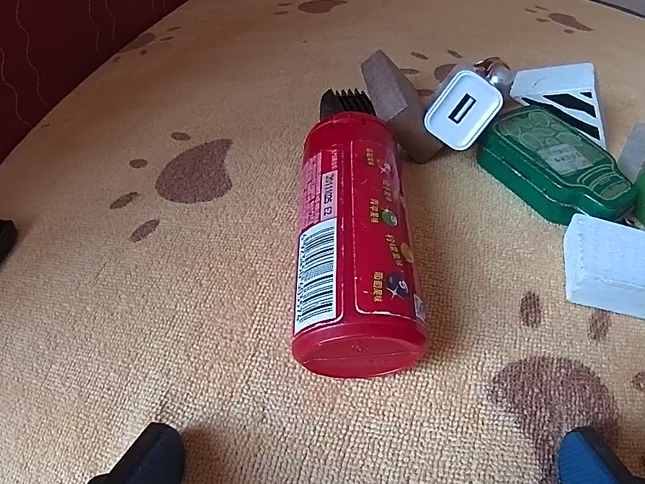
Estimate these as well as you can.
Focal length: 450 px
Prompt: Looking at this photo, what's the depth of the red can?
Response: Approx. 0.10 m

Prompt: Looking at this photo, what's the depth of the wooden block at pixel <398, 107>?
Response: Approx. 0.16 m

Prompt: Looking at this photo, what's the depth of the white block at pixel <619, 269>?
Response: Approx. 0.13 m

Prompt: What's the actual width across the red can?
Response: Approx. 0.03 m

